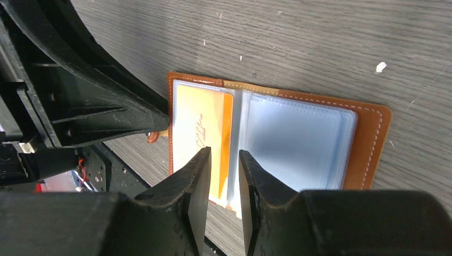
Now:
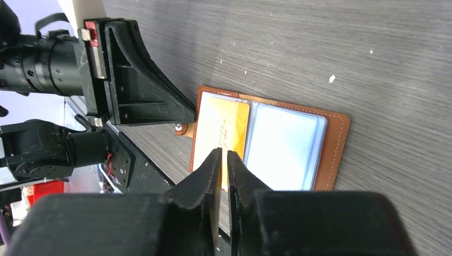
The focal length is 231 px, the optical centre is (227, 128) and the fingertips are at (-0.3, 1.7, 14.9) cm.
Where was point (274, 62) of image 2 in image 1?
[284, 42]
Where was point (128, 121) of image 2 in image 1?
[73, 141]
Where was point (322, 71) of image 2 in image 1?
[364, 55]
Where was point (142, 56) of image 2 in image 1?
[78, 41]
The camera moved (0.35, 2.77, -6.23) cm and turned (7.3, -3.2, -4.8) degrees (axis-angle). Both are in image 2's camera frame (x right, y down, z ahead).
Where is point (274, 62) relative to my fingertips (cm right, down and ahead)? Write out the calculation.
Match in image 1: (284, 42)
Lens distortion: small
Without the rotation = (284, 42) rotated by (-7.3, 3.2, 4.8) degrees = (301, 78)
Shift in x = 301 − 274 = 27 px
Pixels from centre = 301 − 227 = 74 px
Depth = (focal length × move right − pixels from centre × move ahead) ÷ shift = (231 × 0.35 − 74 × (-6.23)) ÷ 27 = (80.85 − (-461.02)) ÷ 27 = 541.87 ÷ 27 = 20.1 cm
Right of the camera = (x − centre x) × depth ÷ focal length = (274 − 227) × 20.1 ÷ 231 = 4.1 cm
Down from the camera = (y − centre y) × depth ÷ focal length = (62 − 128) × 20.1 ÷ 231 = -5.7 cm
From the fingertips = (right, down, depth) − fingertips = (4.1, -5.7, 20.1) − (-0.3, 1.7, 14.9) = (4.4, -7.4, 5.2) cm
Between the fingers? no
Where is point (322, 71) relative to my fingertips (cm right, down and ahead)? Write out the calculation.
Match in image 1: (364, 55)
Lens distortion: small
Without the rotation = (364, 55) rotated by (-7.3, 3.2, 4.8) degrees = (382, 96)
Shift in x = 382 − 322 = 60 px
Pixels from centre = 382 − 227 = 155 px
Depth = (focal length × move right − pixels from centre × move ahead) ÷ shift = (231 × 0.35 − 155 × (-6.23)) ÷ 60 = (80.85 − (-965.65)) ÷ 60 = 1046.5 ÷ 60 = 17.4 cm
Right of the camera = (x − centre x) × depth ÷ focal length = (322 − 227) × 17.4 ÷ 231 = 7.2 cm
Down from the camera = (y − centre y) × depth ÷ focal length = (71 − 128) × 17.4 ÷ 231 = -4.3 cm
From the fingertips = (right, down, depth) − fingertips = (7.2, -4.3, 17.4) − (-0.3, 1.7, 14.9) = (7.5, -6.0, 2.5) cm
Between the fingers? no
